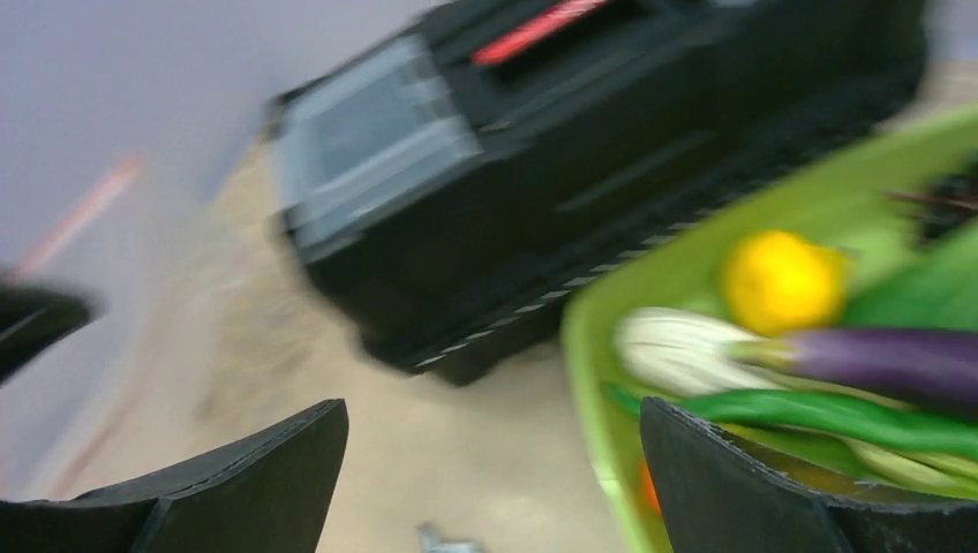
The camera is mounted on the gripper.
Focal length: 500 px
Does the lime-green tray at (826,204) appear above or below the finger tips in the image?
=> Above.
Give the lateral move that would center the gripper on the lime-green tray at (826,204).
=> Right by 23.6 cm.
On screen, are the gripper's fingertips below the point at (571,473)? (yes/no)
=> No.
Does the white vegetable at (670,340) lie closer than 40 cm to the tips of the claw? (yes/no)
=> Yes.
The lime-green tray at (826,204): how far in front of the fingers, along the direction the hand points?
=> About 20.8 cm.
